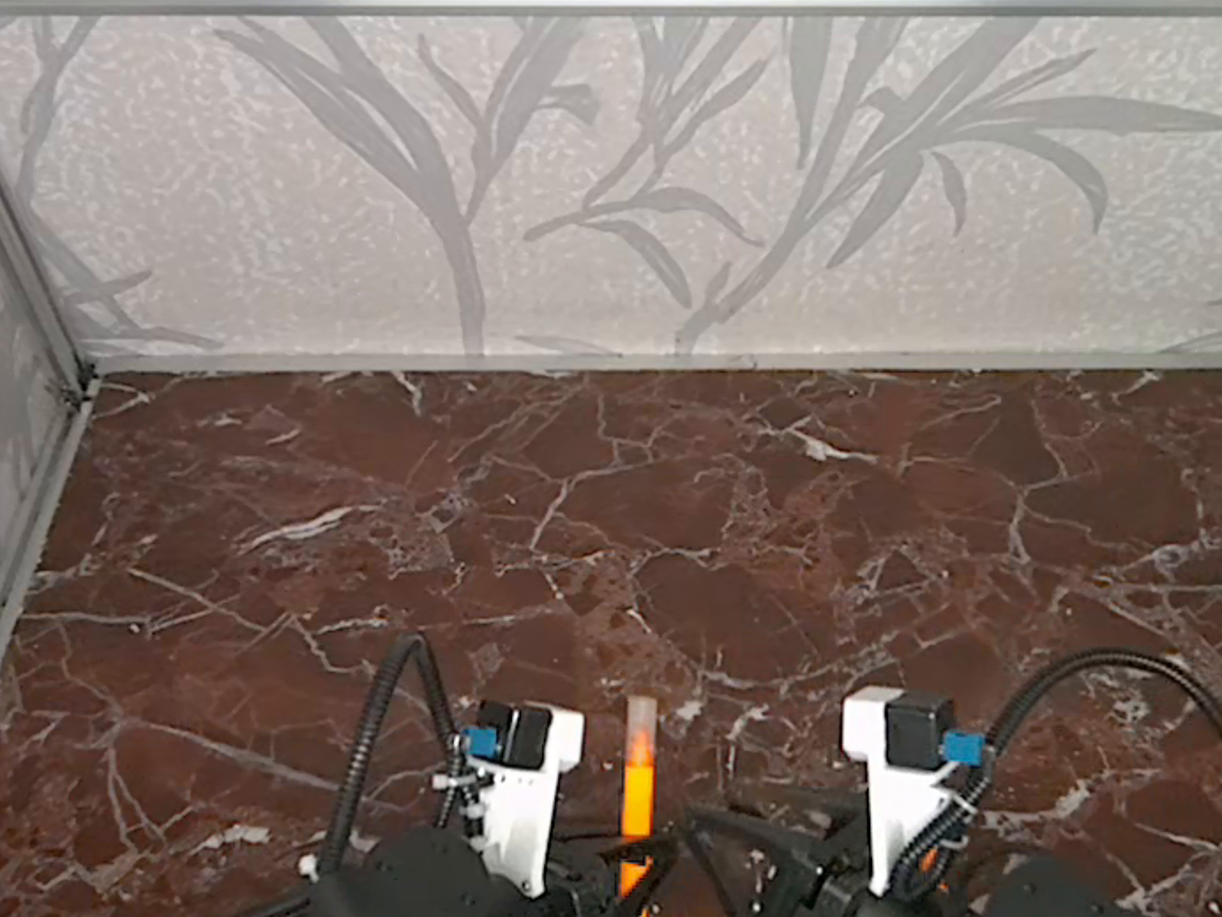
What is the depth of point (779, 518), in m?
1.13
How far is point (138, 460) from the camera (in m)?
1.17
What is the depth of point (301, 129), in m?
1.08
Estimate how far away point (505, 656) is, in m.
1.03
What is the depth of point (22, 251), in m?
1.14
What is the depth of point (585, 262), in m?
1.19
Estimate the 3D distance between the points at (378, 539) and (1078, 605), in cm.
58.7
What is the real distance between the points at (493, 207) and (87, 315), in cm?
40.9
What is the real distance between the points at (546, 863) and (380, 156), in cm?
67.9
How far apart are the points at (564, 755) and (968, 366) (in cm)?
73.8
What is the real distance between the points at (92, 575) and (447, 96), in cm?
49.5
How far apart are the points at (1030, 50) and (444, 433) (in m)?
0.59
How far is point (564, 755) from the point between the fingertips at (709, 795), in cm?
8.6
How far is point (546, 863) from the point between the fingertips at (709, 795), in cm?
9.8
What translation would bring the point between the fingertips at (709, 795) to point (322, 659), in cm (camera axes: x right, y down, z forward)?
-28.7, -2.3, 34.7
